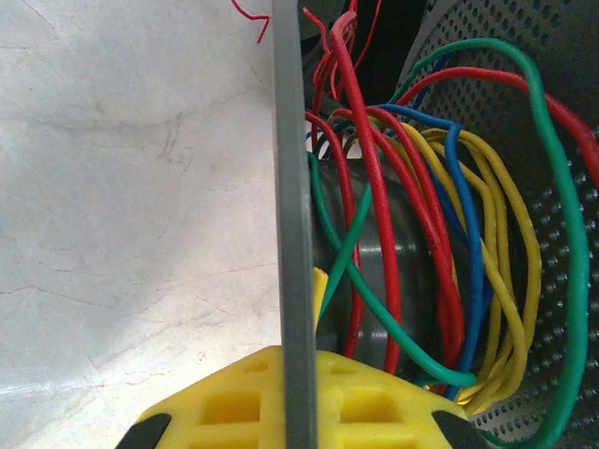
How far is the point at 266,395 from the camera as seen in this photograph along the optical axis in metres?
0.07

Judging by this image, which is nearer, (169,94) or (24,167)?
(24,167)

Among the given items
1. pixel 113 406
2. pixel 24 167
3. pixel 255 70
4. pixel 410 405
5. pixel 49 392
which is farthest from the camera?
pixel 255 70

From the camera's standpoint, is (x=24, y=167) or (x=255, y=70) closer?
(x=24, y=167)

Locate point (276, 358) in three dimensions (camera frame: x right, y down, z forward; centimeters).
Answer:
(-0.5, 3.0, 8.4)

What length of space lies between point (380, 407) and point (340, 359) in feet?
0.05

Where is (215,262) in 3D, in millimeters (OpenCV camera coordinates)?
(-80, 36, 363)

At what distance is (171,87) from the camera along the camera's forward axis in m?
0.31

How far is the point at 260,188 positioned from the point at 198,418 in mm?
328

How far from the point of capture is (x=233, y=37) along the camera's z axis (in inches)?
13.46

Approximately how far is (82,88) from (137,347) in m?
0.21

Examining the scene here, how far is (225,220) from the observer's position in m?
0.36

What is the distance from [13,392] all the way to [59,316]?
0.06 meters

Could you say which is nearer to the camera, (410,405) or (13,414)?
(410,405)

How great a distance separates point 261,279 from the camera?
40.0 centimetres

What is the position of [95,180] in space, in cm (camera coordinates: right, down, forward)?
(-15.7, -3.4, 28.8)

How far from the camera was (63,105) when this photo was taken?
0.882 feet

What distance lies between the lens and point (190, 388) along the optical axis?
0.07m

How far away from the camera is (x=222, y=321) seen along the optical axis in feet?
1.24

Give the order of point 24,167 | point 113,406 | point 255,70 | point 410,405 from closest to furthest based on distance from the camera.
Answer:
point 410,405, point 24,167, point 113,406, point 255,70

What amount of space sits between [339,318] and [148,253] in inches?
10.17

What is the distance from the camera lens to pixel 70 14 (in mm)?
263
